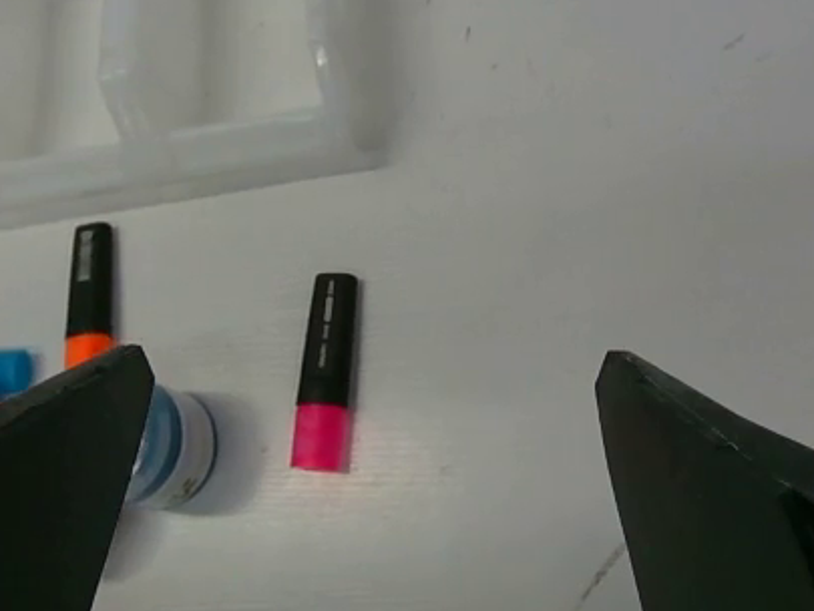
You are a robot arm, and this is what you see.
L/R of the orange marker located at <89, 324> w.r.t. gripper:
Left
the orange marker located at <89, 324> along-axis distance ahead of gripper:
18.3cm
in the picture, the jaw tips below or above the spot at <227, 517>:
Above
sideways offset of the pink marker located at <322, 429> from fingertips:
3.4cm to the left
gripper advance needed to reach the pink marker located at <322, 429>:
11.4cm
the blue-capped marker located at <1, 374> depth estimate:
45.5cm
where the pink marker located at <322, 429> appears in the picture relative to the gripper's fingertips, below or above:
Below
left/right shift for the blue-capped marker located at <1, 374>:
22.7cm to the left
